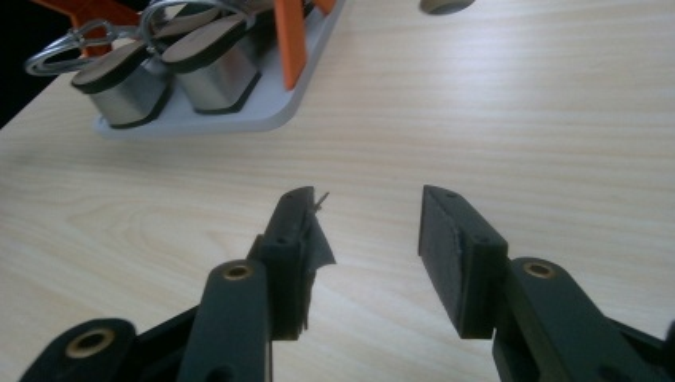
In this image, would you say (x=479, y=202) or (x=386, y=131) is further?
(x=386, y=131)

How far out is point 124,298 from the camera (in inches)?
8.93

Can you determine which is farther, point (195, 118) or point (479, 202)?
point (195, 118)

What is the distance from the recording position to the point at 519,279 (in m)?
0.066

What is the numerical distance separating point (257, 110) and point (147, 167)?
116 millimetres

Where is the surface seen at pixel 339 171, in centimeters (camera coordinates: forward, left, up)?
(22.6, -0.2, 1.3)

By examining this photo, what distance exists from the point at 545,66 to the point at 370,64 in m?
0.124

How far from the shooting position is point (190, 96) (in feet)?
0.934

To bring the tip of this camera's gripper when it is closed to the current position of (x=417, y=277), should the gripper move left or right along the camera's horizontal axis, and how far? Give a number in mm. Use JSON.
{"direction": "right", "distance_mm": 31}

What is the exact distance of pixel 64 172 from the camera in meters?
0.347

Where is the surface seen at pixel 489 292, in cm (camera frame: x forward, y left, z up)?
(7.4, -3.3, -2.2)

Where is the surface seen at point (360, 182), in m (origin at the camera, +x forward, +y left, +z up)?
(0.215, -0.015, 0.005)

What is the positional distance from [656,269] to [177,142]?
33.1cm

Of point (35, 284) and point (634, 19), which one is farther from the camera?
point (35, 284)

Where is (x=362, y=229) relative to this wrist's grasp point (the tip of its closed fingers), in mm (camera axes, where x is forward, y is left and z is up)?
(83, -5, -15)

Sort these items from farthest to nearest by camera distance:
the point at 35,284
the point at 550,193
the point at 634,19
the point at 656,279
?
the point at 35,284 → the point at 634,19 → the point at 550,193 → the point at 656,279

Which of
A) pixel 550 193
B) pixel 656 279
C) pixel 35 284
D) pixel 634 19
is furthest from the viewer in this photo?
pixel 35 284

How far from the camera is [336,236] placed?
0.653 ft

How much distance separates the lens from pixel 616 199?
157 mm

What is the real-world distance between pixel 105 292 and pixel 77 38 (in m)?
0.199

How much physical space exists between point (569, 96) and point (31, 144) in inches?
21.44

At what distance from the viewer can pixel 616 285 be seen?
140 millimetres

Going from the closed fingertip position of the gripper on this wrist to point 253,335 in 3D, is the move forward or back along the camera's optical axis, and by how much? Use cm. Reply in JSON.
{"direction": "back", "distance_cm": 5.9}

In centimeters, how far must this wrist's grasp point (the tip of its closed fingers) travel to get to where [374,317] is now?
7.7

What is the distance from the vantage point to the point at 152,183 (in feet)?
0.947

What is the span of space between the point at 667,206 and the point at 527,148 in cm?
6.3

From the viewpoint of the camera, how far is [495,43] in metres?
0.243
